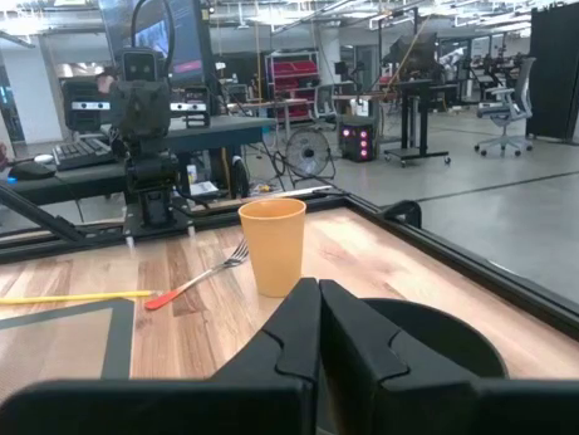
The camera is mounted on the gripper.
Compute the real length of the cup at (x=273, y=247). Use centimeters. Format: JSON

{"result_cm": 12.4}

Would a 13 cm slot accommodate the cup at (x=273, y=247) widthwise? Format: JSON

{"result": true}

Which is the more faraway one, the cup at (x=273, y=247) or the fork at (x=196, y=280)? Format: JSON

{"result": "fork"}

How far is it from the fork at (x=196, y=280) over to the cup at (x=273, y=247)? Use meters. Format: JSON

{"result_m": 0.147}

